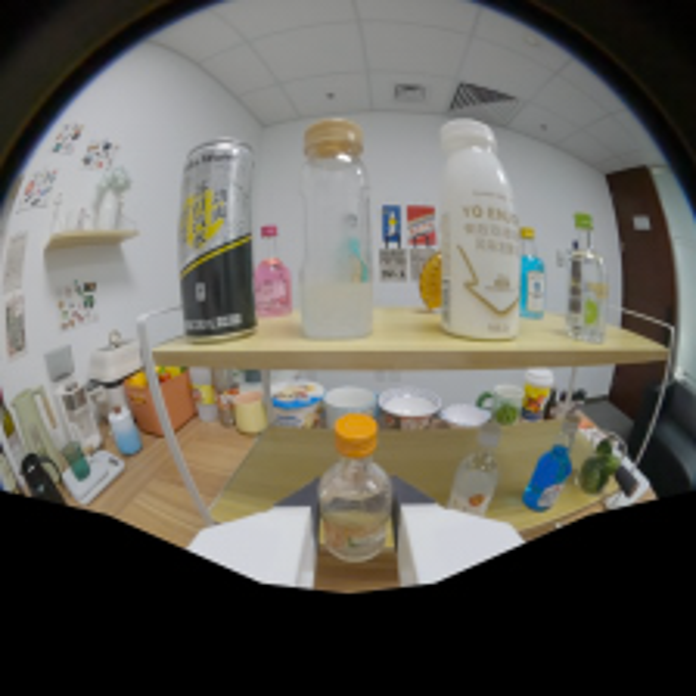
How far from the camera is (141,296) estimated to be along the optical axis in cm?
85.0

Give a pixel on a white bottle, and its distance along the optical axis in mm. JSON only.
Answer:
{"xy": [476, 234], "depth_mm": 128}

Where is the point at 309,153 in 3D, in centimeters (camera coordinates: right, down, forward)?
(-2.5, -12.4, 13.8)

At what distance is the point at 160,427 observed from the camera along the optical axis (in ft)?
1.847

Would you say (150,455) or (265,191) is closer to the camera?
(150,455)

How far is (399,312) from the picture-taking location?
0.277m

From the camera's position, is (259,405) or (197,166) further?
(259,405)

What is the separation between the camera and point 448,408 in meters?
0.646

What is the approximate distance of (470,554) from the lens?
5.2 cm

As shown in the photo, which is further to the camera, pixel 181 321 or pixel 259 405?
pixel 181 321

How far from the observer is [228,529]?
6.7 centimetres

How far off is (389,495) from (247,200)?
0.191 metres

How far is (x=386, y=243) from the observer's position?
5.991ft

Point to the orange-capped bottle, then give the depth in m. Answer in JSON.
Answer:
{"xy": [355, 495], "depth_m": 0.095}

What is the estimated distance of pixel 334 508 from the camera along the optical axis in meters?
0.096

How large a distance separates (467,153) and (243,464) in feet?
1.204

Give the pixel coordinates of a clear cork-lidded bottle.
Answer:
(337, 234)

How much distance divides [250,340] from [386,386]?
1.973 m

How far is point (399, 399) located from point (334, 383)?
4.934ft

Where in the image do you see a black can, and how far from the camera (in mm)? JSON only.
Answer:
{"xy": [215, 240], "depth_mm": 145}

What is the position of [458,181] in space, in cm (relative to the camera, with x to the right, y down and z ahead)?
(6.4, -9.9, 12.7)
